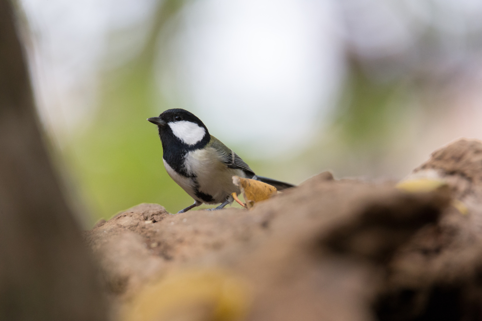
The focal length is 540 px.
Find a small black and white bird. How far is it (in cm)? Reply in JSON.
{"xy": [201, 159], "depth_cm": 40.1}
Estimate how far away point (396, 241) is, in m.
0.224
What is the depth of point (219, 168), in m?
0.415
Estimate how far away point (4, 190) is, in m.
0.193
